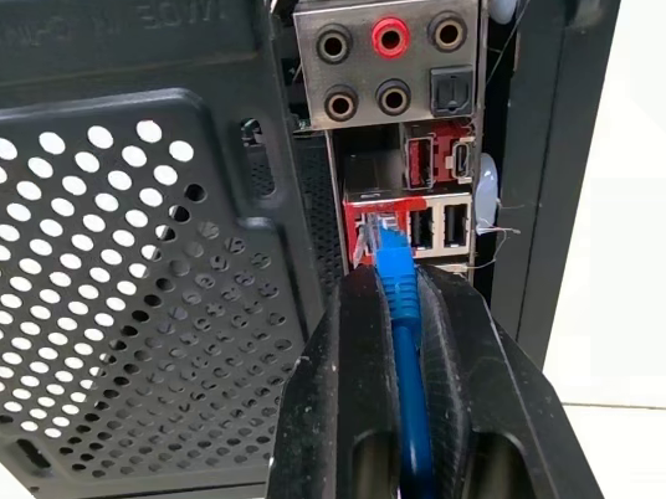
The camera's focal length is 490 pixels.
the port seen at <369, 231> distance to camera (mm):
123
point-to-point distance the port seen at <369, 231>–the surface at <352, 292> (mm):
43
the surface at <56, 19> depth beyond the surface at <549, 437> (mm):
33
the surface at <93, 76> distance to camera (mm):
97
range offset the surface at <4, 328> behind the surface at <352, 292> (mm):
56
Euclidean distance the surface at <56, 19> to the surface at <4, 328> (mm):
90
depth of the surface at <416, 279> (mm):
91
